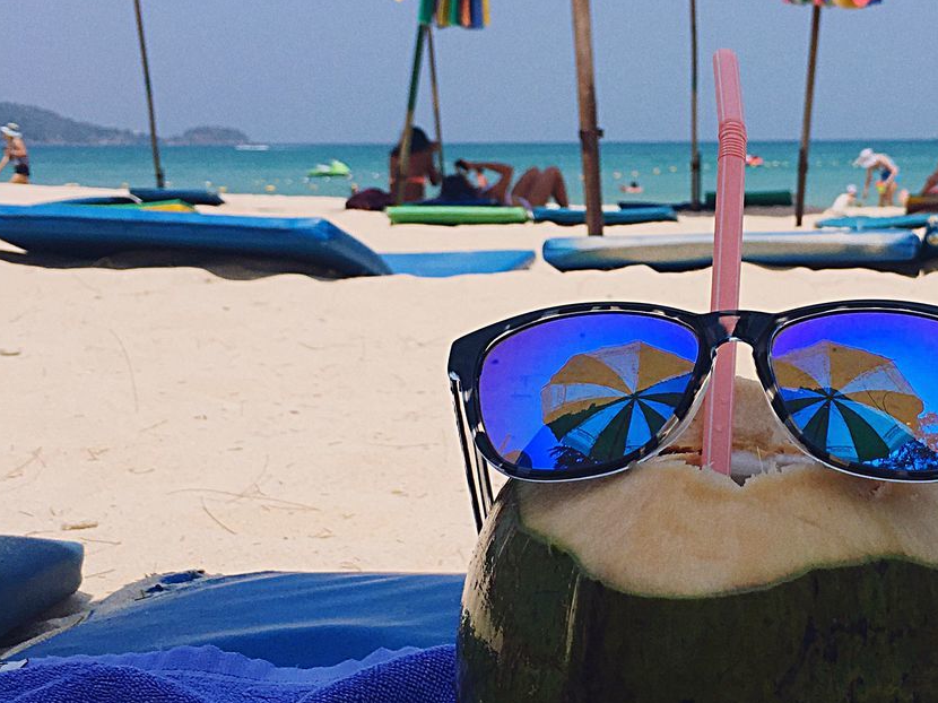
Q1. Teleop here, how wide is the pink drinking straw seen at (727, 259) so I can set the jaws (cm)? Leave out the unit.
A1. 0.7

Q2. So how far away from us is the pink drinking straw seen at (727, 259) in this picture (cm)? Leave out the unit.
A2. 47.6

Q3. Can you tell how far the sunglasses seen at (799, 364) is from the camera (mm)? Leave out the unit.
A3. 476

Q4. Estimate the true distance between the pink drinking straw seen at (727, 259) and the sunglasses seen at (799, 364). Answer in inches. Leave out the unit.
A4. 1.3

